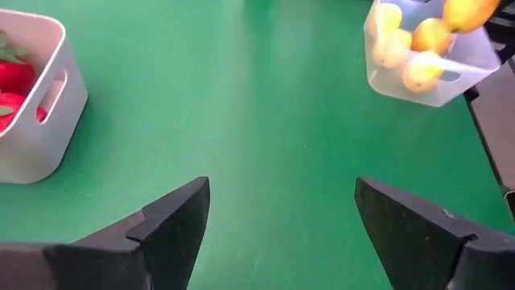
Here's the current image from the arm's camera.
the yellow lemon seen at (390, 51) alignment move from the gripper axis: right 162 mm and up 59 mm
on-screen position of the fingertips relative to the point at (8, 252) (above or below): above
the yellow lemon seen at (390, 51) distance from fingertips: 319 mm
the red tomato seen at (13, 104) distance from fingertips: 240 mm
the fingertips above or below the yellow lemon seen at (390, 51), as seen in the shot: below
